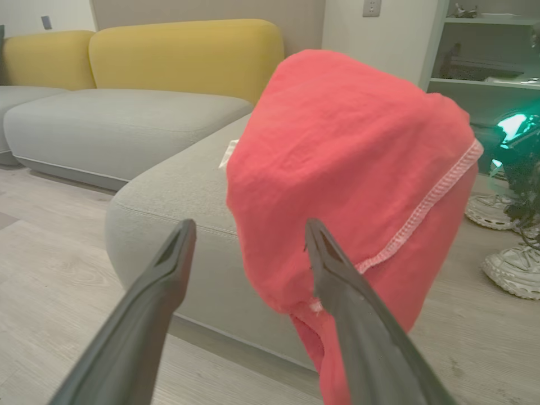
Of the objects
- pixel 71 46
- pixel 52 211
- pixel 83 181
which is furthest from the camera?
pixel 71 46

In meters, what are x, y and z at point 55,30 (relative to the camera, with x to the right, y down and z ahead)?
(-1.771, -1.429, 2.071)

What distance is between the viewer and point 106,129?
3.410 feet

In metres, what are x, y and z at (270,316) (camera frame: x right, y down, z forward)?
(-0.001, 0.191, 0.465)

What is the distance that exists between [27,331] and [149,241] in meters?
0.479

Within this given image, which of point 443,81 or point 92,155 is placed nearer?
point 92,155

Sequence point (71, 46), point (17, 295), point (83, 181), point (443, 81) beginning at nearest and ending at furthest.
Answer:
point (17, 295), point (83, 181), point (443, 81), point (71, 46)

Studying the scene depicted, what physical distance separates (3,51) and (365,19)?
2.568 m

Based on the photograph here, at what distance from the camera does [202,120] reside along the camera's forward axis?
39.68 inches

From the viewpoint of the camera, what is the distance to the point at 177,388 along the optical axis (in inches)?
22.29

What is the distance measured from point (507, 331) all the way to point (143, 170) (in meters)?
1.231

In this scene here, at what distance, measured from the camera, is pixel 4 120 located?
1288mm

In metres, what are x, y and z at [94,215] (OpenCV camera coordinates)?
(-0.728, 0.055, 1.094)

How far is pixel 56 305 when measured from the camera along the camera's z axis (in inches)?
28.36

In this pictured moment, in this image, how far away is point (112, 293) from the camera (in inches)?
30.05

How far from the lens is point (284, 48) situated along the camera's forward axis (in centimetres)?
152.3

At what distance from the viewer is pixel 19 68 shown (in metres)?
1.861

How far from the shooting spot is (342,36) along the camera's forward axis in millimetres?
1570

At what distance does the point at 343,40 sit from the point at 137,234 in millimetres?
1616

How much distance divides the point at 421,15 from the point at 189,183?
157.4 cm

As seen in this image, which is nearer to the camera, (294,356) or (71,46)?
(294,356)

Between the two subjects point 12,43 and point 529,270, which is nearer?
point 529,270

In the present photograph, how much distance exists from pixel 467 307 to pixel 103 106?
1535mm
